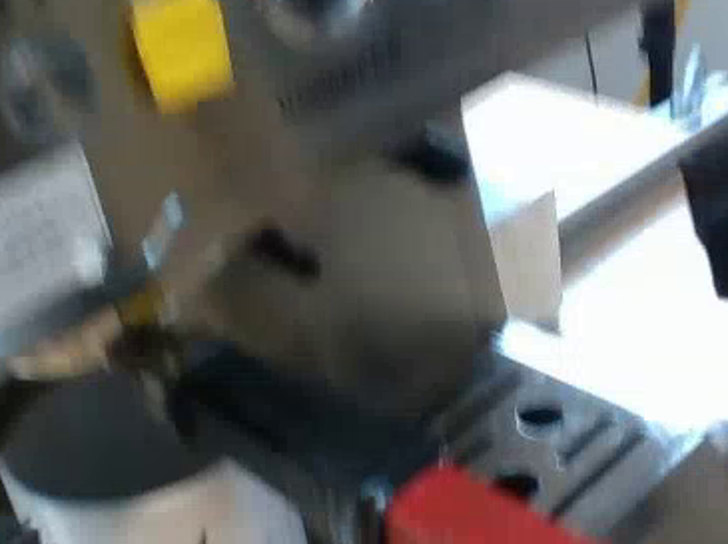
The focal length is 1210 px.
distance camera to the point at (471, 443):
47.7 centimetres.
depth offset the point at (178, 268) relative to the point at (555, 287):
-36.5 centimetres.
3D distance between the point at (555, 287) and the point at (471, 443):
17.8 centimetres.
